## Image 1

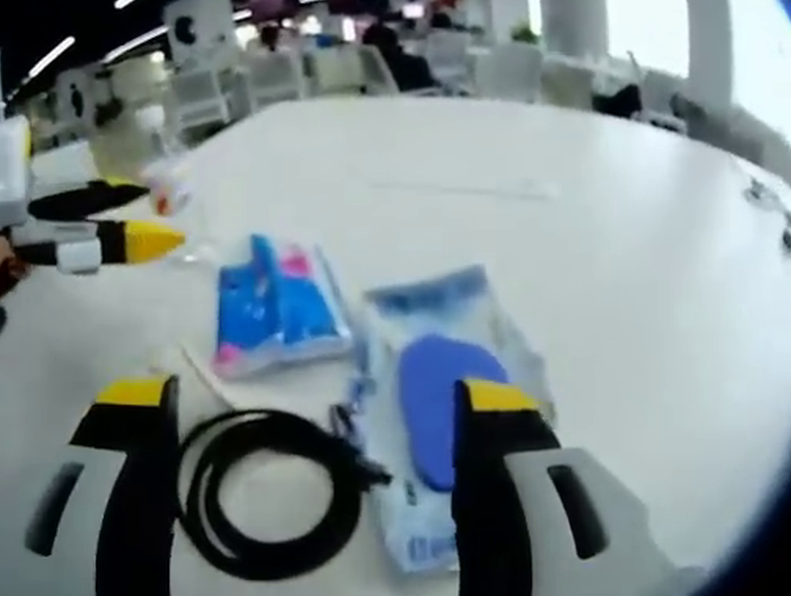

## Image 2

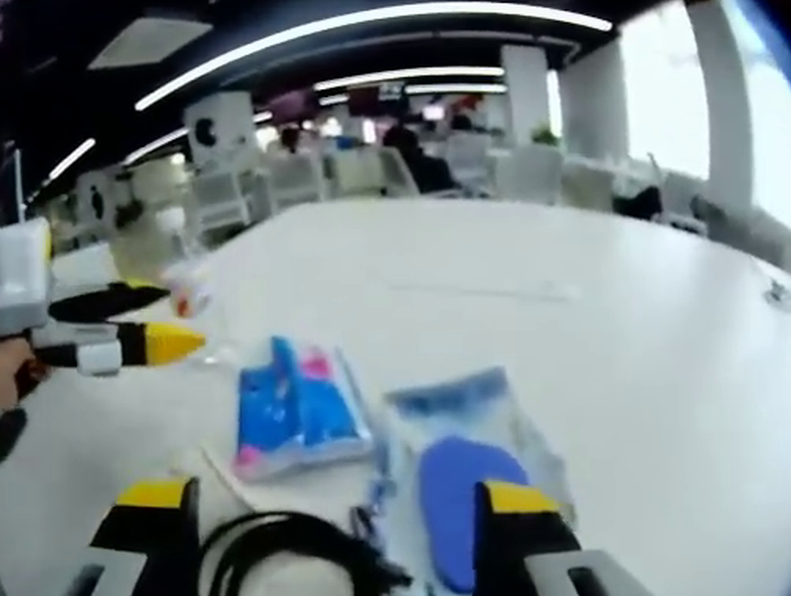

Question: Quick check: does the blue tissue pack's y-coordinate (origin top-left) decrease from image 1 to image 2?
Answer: No.

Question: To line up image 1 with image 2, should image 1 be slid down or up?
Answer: Down.

